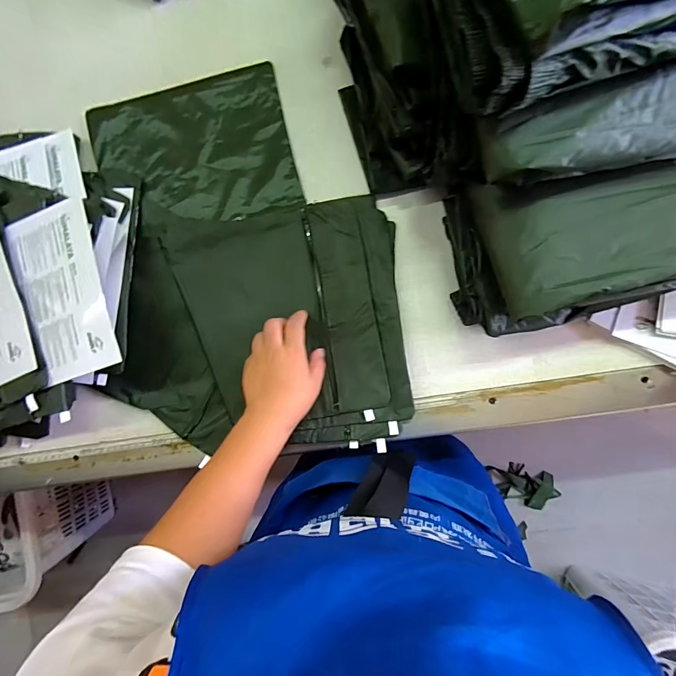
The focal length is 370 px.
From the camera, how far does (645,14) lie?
0.891ft

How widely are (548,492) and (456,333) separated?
1118 millimetres

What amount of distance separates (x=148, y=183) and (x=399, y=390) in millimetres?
443

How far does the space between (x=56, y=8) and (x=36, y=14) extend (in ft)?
0.095

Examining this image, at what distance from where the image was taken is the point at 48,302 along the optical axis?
0.450 metres

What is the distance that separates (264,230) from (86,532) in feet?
4.126

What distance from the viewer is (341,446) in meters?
0.473

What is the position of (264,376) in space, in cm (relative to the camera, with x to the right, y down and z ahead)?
(-8.1, 4.2, 41.2)

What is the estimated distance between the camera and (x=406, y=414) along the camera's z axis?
0.456 m

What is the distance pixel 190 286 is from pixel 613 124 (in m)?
0.473

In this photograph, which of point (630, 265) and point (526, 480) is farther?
point (526, 480)

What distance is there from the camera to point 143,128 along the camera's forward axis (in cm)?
52.4

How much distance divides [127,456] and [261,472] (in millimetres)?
233

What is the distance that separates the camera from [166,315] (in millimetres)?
503

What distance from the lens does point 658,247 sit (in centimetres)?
33.8

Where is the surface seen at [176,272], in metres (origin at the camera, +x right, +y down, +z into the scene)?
(-0.211, -0.086, 0.487)

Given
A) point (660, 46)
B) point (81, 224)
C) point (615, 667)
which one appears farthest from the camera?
point (81, 224)

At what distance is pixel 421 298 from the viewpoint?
1.566 feet

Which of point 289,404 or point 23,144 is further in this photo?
point 23,144

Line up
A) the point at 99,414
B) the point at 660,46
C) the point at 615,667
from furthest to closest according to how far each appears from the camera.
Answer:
1. the point at 99,414
2. the point at 660,46
3. the point at 615,667

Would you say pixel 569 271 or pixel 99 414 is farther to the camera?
pixel 99 414

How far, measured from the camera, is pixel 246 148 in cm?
50.6

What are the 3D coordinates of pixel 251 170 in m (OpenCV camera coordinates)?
(-0.117, -0.227, 0.505)
